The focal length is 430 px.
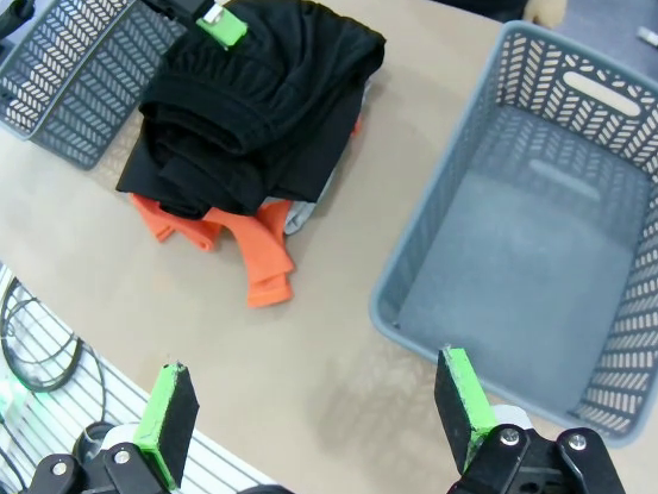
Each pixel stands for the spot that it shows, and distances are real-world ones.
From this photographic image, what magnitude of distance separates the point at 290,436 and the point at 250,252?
0.605ft

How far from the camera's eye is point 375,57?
0.42m

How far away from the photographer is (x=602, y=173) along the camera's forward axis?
1.306 feet

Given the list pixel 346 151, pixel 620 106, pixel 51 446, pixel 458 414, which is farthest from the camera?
pixel 51 446

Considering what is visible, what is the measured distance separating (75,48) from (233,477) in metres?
0.72

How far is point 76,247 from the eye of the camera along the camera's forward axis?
0.51 meters

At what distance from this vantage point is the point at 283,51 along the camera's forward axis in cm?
37.6

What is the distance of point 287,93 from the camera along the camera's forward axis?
0.36 m

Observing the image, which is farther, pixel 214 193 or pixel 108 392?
pixel 108 392

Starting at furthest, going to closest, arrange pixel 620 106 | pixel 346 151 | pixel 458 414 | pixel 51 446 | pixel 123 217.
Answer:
pixel 51 446
pixel 123 217
pixel 346 151
pixel 620 106
pixel 458 414

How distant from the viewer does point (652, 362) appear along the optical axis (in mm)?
249

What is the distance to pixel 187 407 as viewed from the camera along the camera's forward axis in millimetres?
120

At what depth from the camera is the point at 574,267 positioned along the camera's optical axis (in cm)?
38.1

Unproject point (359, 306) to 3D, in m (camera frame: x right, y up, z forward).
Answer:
(0.030, -0.058, 0.418)

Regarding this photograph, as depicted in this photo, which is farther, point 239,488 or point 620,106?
point 239,488

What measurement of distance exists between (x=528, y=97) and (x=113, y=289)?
0.52 metres

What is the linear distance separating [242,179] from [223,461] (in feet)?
1.31

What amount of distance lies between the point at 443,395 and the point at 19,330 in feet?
2.75

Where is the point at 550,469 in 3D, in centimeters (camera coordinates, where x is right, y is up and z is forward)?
(5.1, -5.0, 8.1)

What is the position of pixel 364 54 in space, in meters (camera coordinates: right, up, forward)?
(0.035, 0.188, 0.395)

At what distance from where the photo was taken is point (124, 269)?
484 mm

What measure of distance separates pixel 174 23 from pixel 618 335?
2.153 ft

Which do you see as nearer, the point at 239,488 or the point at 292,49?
the point at 292,49
